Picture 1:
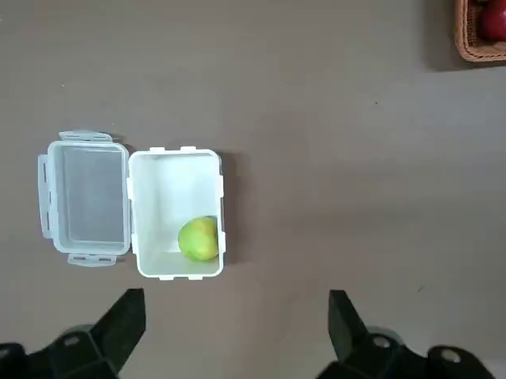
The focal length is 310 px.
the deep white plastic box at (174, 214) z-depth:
24.7 in
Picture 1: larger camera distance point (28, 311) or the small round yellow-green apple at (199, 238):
point (28, 311)
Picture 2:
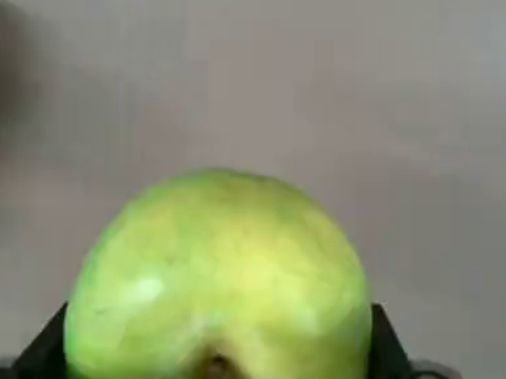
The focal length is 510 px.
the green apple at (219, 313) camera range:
4.3 in
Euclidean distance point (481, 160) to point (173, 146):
8.5 in
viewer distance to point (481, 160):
13.6 in
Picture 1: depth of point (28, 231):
25.0 in
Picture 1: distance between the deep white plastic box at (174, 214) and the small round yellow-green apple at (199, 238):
3.7 in
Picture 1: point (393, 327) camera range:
25.9 in
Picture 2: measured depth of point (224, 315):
4.3 in
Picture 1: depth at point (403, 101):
23.4 in
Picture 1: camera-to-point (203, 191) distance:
24.4 in
